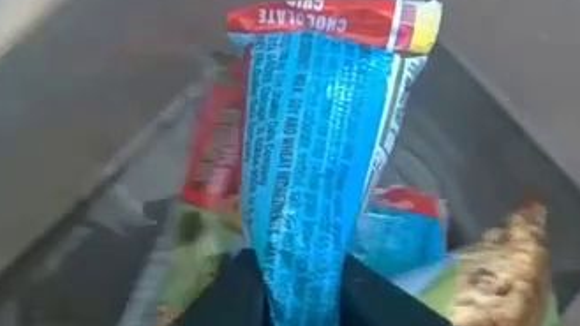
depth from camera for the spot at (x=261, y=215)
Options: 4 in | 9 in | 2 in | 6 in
4 in
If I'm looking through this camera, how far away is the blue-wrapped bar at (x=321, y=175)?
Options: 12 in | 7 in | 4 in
4 in
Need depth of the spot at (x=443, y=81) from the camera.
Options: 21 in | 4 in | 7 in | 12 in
7 in
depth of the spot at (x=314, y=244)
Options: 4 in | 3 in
4 in
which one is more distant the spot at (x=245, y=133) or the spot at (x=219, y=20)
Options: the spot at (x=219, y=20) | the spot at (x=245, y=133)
the spot at (x=219, y=20)
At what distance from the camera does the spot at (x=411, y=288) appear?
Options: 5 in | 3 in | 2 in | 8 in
5 in
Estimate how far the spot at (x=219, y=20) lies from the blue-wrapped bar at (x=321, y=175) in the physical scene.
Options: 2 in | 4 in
4 in
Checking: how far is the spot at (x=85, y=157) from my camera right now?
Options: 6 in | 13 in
6 in
